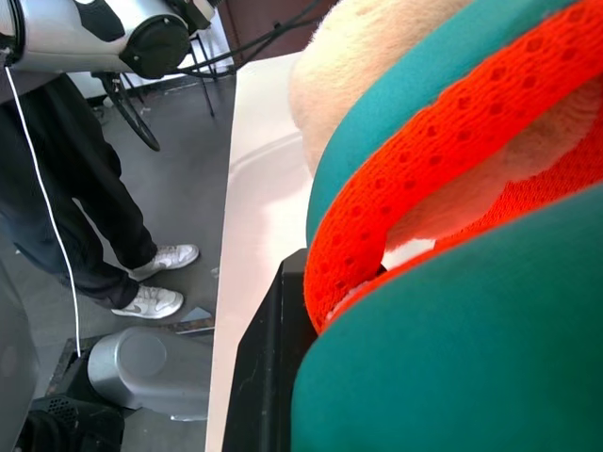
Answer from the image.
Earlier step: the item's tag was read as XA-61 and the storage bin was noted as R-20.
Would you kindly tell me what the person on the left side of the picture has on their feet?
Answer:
White sneakers
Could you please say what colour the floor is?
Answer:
Grey
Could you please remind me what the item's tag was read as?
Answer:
The item's tag was read as XA-61.
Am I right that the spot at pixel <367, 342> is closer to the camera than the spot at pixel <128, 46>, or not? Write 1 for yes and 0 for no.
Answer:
1
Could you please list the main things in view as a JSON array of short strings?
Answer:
["teal and orange mesh item", "peach plush material", "white table", "robot arm", "person's legs in dark trousers", "white sneakers", "black cables", "grey floor"]
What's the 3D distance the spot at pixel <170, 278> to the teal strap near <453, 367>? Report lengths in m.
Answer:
1.180 m
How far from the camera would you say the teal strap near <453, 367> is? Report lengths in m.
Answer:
0.045 m
